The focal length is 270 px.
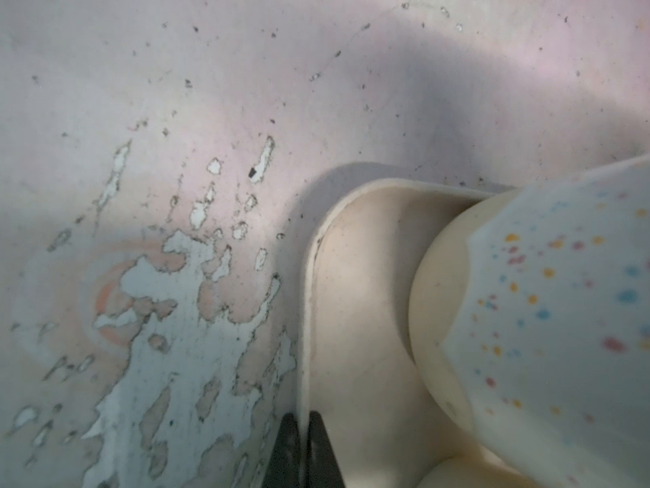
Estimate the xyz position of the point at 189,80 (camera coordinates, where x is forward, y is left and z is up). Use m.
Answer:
(0.085, 0.043, 0.048)

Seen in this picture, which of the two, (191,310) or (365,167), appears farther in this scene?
(365,167)

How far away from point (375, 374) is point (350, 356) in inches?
0.49

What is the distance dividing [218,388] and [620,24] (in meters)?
0.279

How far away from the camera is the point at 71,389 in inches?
2.73

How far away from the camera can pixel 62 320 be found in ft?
0.228

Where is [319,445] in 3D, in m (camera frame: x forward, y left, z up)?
(0.074, 0.002, -0.053)

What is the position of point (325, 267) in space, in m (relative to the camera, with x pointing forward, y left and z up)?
(0.098, 0.000, -0.008)

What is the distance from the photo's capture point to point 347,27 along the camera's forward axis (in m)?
0.108

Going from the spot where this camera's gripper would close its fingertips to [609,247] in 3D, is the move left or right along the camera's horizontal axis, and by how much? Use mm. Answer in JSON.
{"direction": "right", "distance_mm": 69}

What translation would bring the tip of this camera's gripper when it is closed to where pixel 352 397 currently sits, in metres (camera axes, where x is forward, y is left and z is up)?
(0.006, -0.018, 0.003)

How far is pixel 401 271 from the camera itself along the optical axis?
0.357ft

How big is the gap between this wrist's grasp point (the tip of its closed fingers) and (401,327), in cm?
4.7

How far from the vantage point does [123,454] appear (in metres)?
0.073

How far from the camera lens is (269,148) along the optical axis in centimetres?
9.5

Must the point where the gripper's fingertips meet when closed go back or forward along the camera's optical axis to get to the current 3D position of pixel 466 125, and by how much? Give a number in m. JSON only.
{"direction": "forward", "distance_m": 0.039}

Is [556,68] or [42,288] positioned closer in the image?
[42,288]

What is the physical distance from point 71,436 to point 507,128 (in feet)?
0.662

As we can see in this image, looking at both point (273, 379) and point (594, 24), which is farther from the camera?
point (594, 24)

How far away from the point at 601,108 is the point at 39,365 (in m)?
0.276

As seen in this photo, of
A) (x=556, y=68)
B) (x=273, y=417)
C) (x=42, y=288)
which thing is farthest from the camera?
(x=556, y=68)

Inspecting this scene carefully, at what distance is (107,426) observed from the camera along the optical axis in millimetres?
72

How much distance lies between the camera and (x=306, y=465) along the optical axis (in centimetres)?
7.9

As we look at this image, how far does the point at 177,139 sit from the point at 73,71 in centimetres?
3.0

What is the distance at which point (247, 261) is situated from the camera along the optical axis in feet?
0.295

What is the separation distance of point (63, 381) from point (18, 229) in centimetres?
4.1

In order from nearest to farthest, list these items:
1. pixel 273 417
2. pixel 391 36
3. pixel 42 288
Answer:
pixel 42 288
pixel 273 417
pixel 391 36
